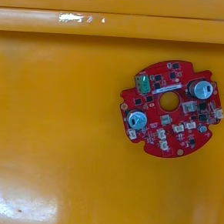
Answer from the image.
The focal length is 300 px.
The estimated width of the red circuit board seen at x=169, y=108 is 9 cm.
In camera coordinates, the red circuit board seen at x=169, y=108 has a depth of 28 cm.
